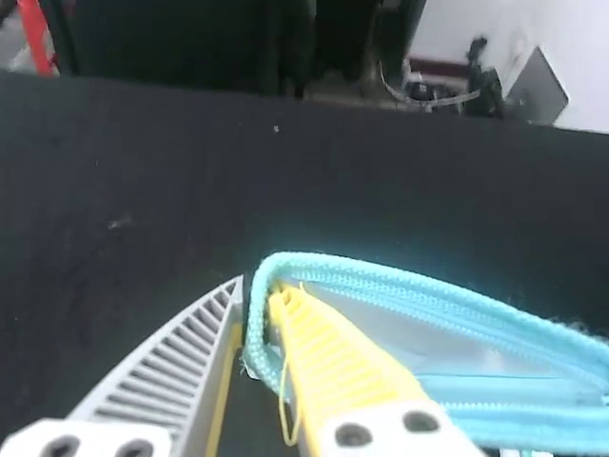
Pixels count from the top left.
Please give distance of the spot at pixel (x=68, y=222) from the spot at pixel (x=260, y=104).
a: 24.7 cm b: 13.9 cm
a
Depth estimate for the spot at pixel (x=149, y=327), please.
a: 20.4 cm b: 32.3 cm
b
Measured from the camera, is the spot at pixel (x=68, y=222) farther than the spot at pixel (x=23, y=136)?
a: No b: Yes
a
From the camera, how far is the spot at pixel (x=261, y=191)?
a: 41.9 cm b: 62.8 cm
a
